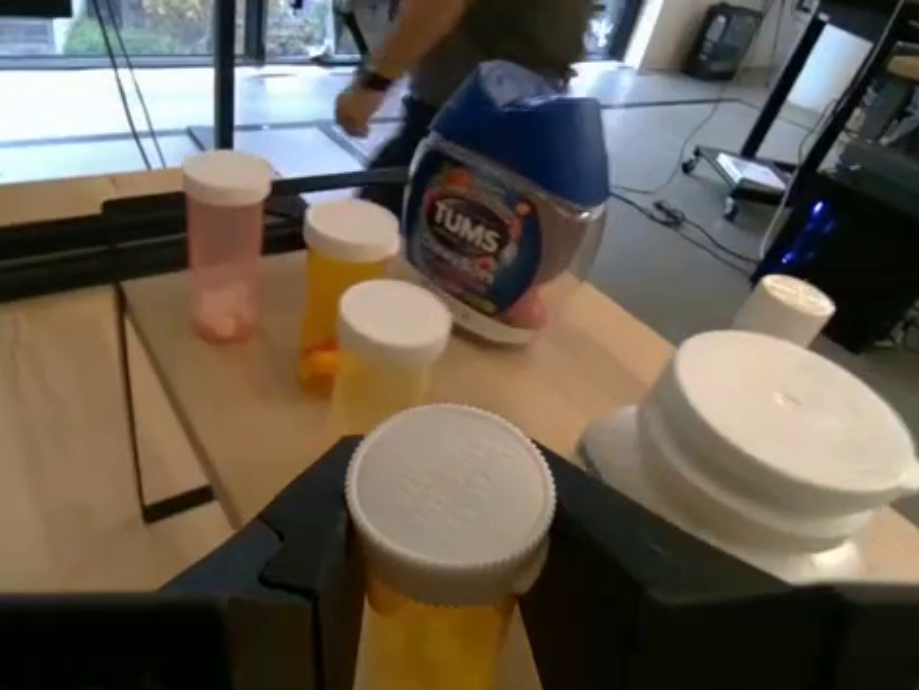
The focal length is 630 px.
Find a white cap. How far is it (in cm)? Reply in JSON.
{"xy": [450, 496], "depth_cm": 7.8}
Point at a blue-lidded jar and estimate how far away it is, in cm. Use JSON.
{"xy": [503, 195], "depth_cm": 20.4}
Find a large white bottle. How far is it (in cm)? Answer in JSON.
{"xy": [775, 429], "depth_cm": 10.1}
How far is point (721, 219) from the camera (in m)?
2.898
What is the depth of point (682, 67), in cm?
495.0
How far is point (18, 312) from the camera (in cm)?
43.6
